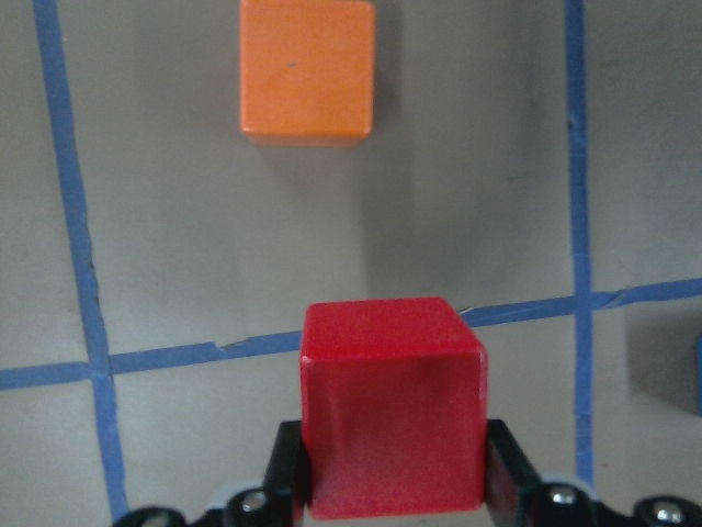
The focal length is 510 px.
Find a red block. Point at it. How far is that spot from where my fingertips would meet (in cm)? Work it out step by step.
Where the fingertips would meet: pixel (391, 450), depth ~ 16.0 cm
Red block: pixel (393, 370), depth ~ 13.0 cm
Forward = object depth - fingertip depth = 13.0 - 16.0 = -3.0 cm
Right of the fingertips ~ -0.2 cm
Down from the fingertips ~ -3.2 cm
Straight-line distance = sqrt(forward**2 + right**2 + down**2) = sqrt((-3.0)**2 + (-0.2)**2 + (-3.2)**2) = 4.4 cm
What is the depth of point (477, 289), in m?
0.261
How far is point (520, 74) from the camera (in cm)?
24.9
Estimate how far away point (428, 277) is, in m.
0.257
